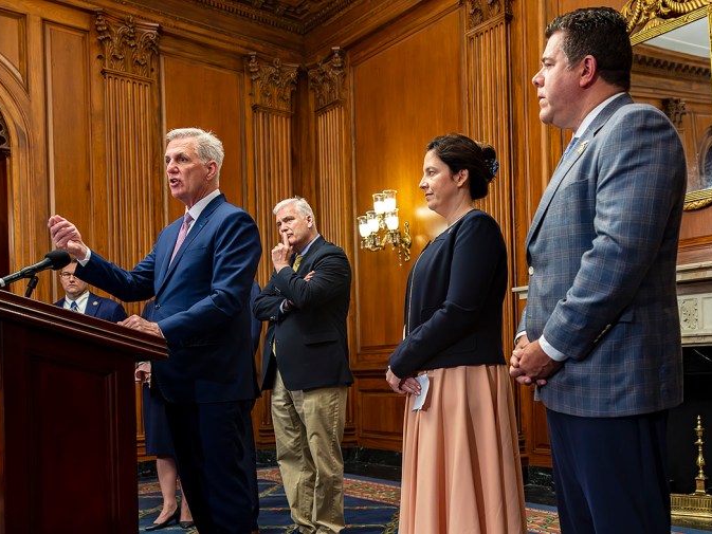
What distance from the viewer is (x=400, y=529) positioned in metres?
2.24

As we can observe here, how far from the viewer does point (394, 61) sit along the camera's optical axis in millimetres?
6785

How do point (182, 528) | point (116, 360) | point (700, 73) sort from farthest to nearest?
point (700, 73), point (182, 528), point (116, 360)

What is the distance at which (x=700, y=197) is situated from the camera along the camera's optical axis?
449 cm

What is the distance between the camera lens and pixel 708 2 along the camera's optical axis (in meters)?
4.42

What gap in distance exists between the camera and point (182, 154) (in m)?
2.46

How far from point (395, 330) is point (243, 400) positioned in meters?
4.33

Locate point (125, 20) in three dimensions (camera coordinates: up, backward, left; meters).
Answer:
(2.05, -6.46, 1.92)

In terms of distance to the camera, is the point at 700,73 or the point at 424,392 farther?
the point at 700,73

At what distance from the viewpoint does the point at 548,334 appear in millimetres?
1531

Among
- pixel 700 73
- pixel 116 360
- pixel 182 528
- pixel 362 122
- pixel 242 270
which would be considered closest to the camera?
pixel 116 360

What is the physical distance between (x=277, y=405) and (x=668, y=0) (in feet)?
10.7

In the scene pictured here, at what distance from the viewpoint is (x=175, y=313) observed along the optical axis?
234 centimetres

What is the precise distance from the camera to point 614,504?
1.43 metres

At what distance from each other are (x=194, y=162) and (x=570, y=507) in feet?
5.04

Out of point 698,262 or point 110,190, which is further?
point 110,190

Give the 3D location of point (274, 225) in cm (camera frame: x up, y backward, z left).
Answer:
(39, -732, 76)

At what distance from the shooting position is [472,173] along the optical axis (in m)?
2.39

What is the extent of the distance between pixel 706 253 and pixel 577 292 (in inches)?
132

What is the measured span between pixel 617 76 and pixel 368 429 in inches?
213

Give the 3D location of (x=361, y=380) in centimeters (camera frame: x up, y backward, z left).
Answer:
(-99, -688, -4)

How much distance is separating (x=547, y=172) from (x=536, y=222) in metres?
3.83

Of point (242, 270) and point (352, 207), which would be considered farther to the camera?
point (352, 207)
